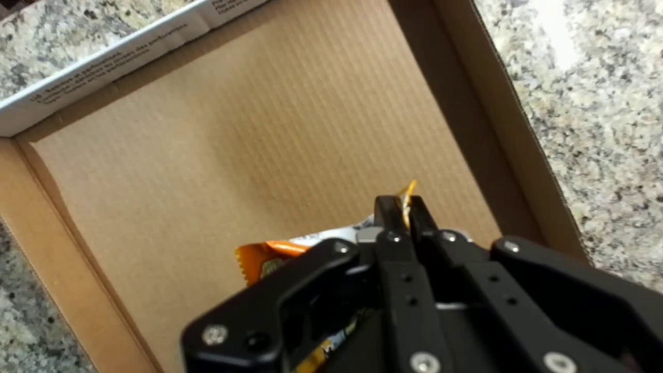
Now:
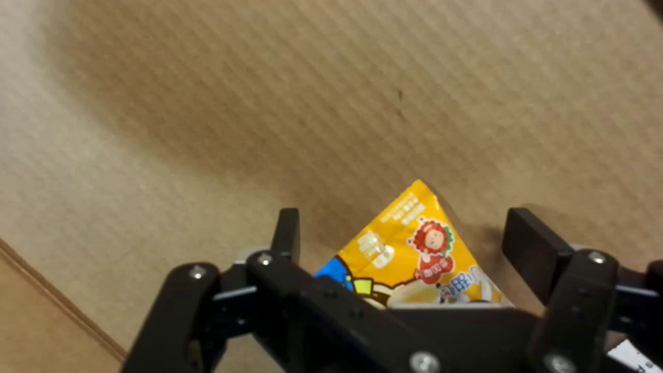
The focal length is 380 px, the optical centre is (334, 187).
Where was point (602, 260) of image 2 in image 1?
on the gripper
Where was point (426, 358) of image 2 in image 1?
on the gripper
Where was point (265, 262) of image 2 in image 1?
on the gripper
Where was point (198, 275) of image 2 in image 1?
on the gripper
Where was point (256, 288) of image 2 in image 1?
on the gripper
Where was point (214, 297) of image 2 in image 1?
on the gripper
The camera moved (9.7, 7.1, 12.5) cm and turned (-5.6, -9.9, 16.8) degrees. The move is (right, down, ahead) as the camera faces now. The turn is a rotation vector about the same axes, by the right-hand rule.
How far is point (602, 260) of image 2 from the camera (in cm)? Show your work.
In image 1: it moves with the camera, so can't triangulate
Estimated depth: about 11.5 cm
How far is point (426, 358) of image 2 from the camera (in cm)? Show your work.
In image 1: it moves with the camera, so can't triangulate
Estimated depth: about 7.0 cm
